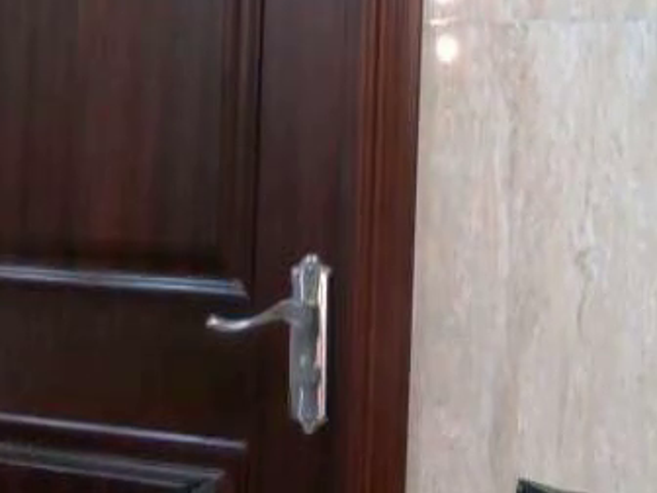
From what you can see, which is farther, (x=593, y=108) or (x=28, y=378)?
(x=28, y=378)

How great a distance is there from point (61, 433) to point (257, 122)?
371 millimetres

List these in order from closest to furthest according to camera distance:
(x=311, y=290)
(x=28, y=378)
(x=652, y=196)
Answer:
(x=652, y=196) → (x=311, y=290) → (x=28, y=378)

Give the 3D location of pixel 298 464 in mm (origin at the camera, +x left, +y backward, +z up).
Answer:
(33, -714, -184)

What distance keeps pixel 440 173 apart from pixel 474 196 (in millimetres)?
35

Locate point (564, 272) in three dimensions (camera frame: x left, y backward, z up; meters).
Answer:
(-0.213, -0.574, -0.018)

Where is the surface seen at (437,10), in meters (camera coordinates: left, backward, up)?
(-0.102, -0.602, 0.164)

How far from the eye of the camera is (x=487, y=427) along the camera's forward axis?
1.914 feet

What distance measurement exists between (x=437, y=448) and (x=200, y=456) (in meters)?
0.294

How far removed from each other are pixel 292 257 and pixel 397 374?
19.0 centimetres

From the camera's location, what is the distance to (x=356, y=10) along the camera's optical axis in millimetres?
613

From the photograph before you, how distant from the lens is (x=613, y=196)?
56.7cm

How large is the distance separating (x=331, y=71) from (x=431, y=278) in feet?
0.732

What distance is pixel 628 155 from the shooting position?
1.857 feet

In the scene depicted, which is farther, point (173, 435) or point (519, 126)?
point (173, 435)

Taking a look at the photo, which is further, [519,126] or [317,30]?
[317,30]

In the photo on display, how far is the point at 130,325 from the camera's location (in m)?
0.758

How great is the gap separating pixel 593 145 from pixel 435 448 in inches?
9.88

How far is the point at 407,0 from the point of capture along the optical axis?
0.585m

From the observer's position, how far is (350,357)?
59.8 cm

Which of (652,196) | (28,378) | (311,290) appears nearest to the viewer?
(652,196)

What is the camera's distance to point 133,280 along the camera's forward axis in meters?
0.757

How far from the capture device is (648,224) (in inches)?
22.08
